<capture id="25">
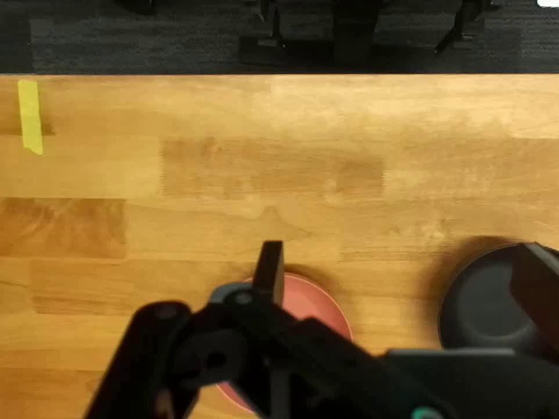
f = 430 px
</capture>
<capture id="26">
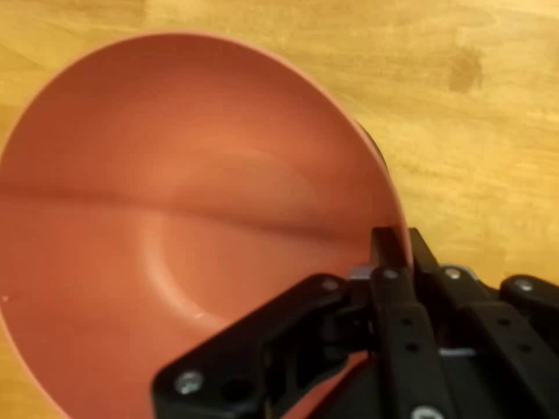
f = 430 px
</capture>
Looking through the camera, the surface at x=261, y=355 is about 9 centimetres away.
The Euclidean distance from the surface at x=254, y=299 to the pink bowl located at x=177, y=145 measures 9 centimetres.
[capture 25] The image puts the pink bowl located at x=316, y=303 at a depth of 53 centimetres.
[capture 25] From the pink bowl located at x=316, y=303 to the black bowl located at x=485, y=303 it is 21 centimetres.
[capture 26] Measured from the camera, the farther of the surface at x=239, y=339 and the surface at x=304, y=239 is the surface at x=304, y=239.
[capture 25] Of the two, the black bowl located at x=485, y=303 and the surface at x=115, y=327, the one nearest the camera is the black bowl located at x=485, y=303.
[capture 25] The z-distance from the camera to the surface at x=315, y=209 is 52 centimetres.
